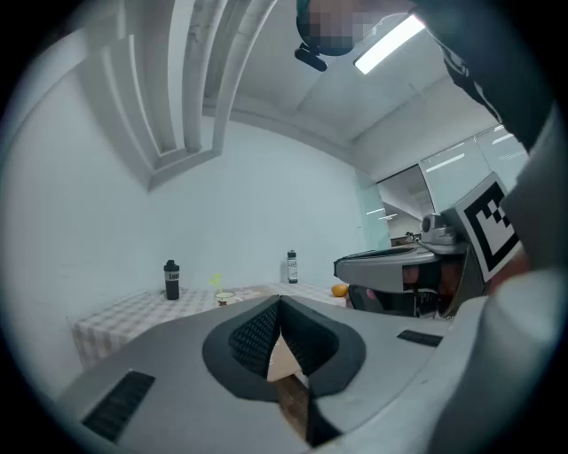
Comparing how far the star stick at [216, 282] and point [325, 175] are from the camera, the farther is point [325, 175].
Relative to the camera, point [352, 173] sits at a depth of 2.04 m.
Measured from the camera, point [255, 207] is 1.11 m away.
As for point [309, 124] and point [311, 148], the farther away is point [309, 124].
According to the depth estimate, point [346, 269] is 0.14 m from the camera.
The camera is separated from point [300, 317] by 0.07 m.
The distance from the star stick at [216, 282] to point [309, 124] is 2.65 m.
